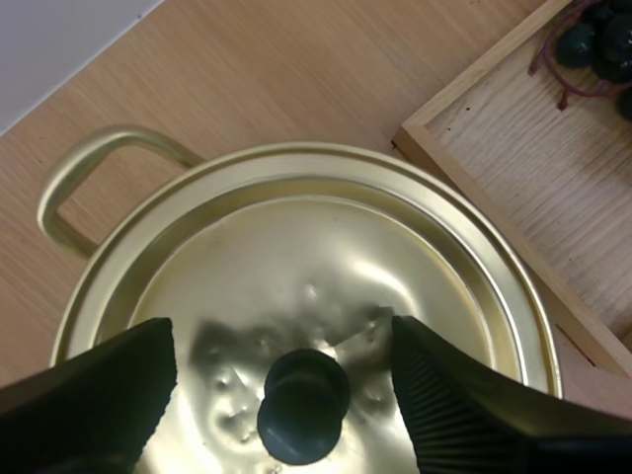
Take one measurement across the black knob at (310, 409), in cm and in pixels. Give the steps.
Actual size ≈ 2.2 cm
Edge pixels: (264, 398), (344, 417)
Size in pixels = √((344 − 264)² + (417 − 398)²) = 82 px
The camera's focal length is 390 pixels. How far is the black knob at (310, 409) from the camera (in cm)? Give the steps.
Distance from the camera = focal length × actual size / size in pixels = 390 × 2.2 / 82 = 10.5 cm
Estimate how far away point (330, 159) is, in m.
0.135
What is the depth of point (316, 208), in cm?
14.0
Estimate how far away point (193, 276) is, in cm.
13.8
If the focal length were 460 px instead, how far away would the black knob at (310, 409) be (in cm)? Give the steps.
Distance from the camera = focal length × actual size / size in pixels = 460 × 2.2 / 82 = 12.3 cm
